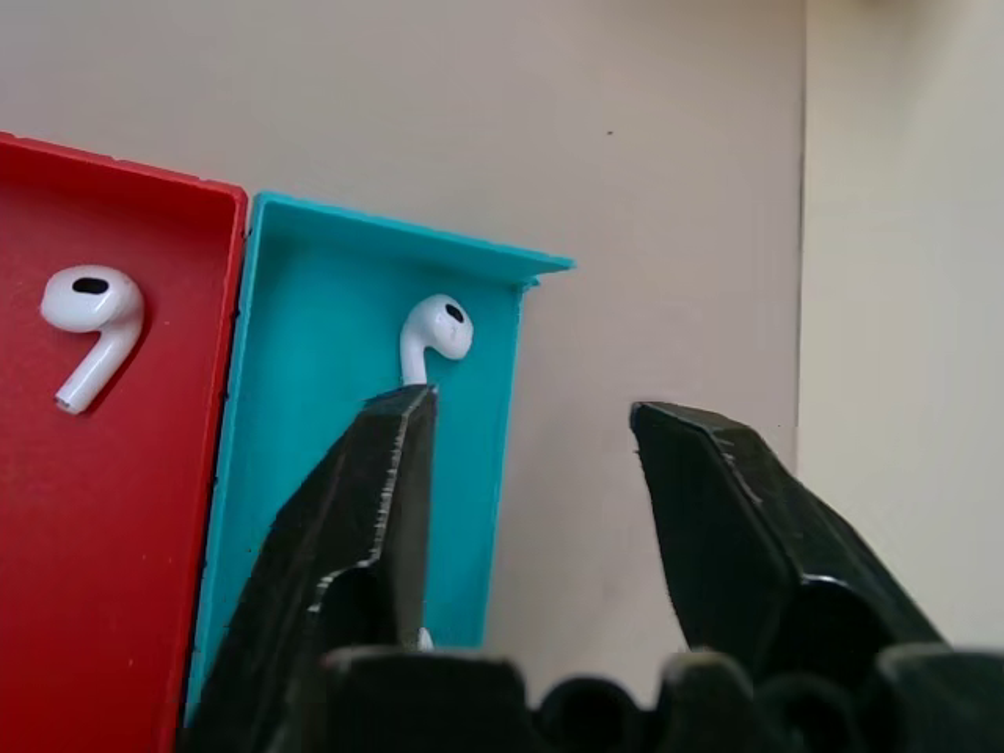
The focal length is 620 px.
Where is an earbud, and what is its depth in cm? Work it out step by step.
Location: (435, 333)
Edges: (401, 357), (466, 313)
Apparent size = √((466 − 401)² + (357 − 313)²) = 78 px
Actual size ≈ 2.0 cm
Depth = focal length × actual size / apparent size = 620 × 2.0 / 78 = 15.9 cm
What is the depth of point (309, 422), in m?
0.146
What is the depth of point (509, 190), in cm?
16.9
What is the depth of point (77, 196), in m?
0.127
